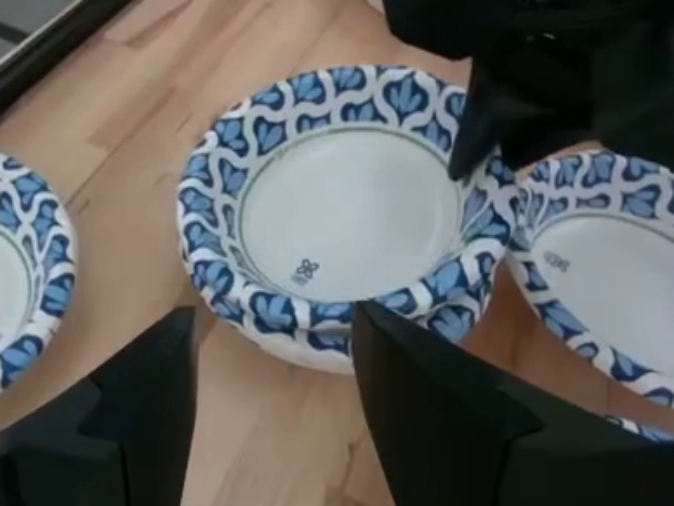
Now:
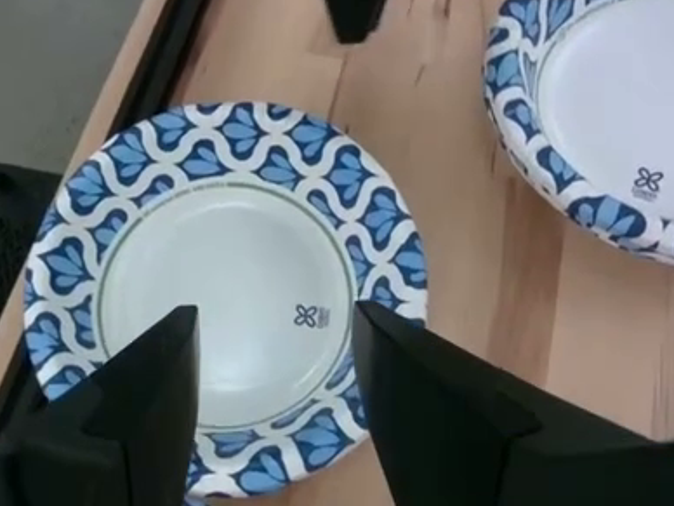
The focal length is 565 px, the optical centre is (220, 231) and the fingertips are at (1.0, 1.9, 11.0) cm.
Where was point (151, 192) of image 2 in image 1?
out of view
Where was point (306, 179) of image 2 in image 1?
[22, 225]
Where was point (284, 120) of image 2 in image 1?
[12, 171]
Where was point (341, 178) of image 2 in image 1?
[40, 225]
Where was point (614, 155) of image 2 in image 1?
[289, 245]
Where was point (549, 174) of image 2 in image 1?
[186, 241]
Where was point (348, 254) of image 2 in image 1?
[33, 291]
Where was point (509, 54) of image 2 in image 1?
[199, 156]
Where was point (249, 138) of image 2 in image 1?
out of view
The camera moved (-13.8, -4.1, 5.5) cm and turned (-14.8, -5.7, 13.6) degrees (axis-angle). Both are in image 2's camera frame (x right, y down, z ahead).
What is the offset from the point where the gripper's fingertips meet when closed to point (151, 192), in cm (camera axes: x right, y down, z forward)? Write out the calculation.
Match in image 1: out of view, so can't triangulate
Estimated depth ≈ 30.3 cm
Right of the camera = (x − centre x) × depth ÷ focal length = (151 − 220) × 30.3 ÷ 565 = -3.7 cm
Down from the camera = (y − centre y) × depth ÷ focal length = (192 − 231) × 30.3 ÷ 565 = -2.1 cm
From the fingertips = (right, down, depth) − fingertips = (-3.7, -2.1, 30.3) − (1.0, 1.9, 11.0) = (-4.7, -4.0, 19.3) cm
Is that point where the fingertips would close? no
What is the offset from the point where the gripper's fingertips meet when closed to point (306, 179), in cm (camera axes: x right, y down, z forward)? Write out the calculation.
Match in image 1: (22, 225)
Lens distortion: small
Corrected for the turn = (22, 225) rotated by (14.8, 5.7, -13.6) degrees = (66, 120)
Disparity in x = 66 − 306 = -240 px
Pixels from centre = 66 − 220 = -154 px
Depth = (focal length × move right − pixels from centre × move ahead) ÷ disparity = (565 × (-13.8) − (-154) × 5.5) ÷ (-240) = (-7797 − (-847)) ÷ (-240) = -6950 ÷ (-240) = 29.0 cm
Right of the camera = (x − centre x) × depth ÷ focal length = (306 − 220) × 29.0 ÷ 565 = 4.4 cm
Down from the camera = (y − centre y) × depth ÷ focal length = (179 − 231) × 29.0 ÷ 565 = -2.7 cm
From the fingertips = (right, down, depth) − fingertips = (4.4, -2.7, 29.0) − (1.0, 1.9, 11.0) = (3.4, -4.6, 18.0) cm
Is that point where the fingertips would close? no
